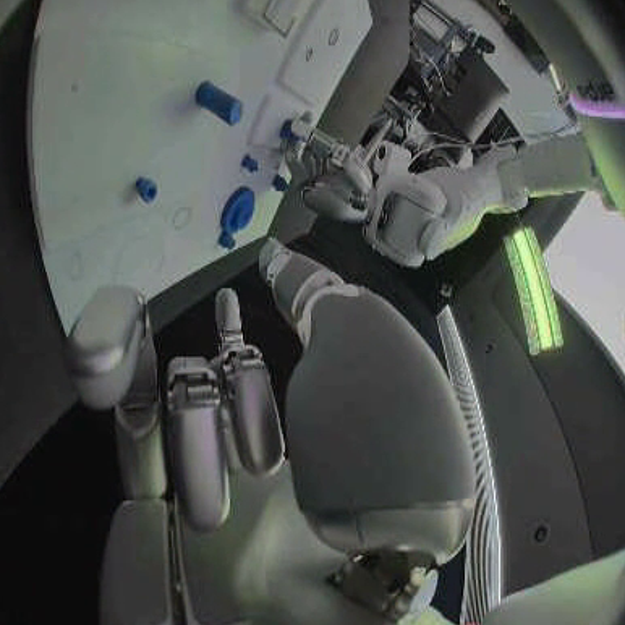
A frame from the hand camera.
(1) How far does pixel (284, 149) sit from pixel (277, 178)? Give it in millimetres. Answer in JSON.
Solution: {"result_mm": 48}
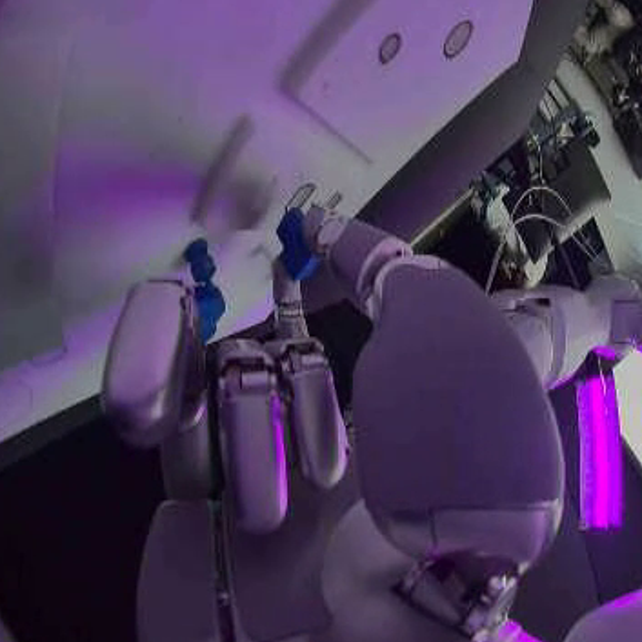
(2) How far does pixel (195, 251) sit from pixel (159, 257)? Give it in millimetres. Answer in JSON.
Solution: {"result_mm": 20}
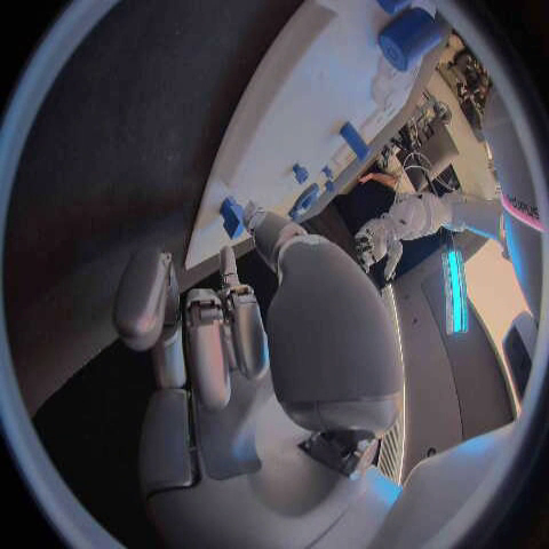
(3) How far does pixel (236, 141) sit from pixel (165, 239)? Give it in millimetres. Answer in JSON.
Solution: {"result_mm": 87}
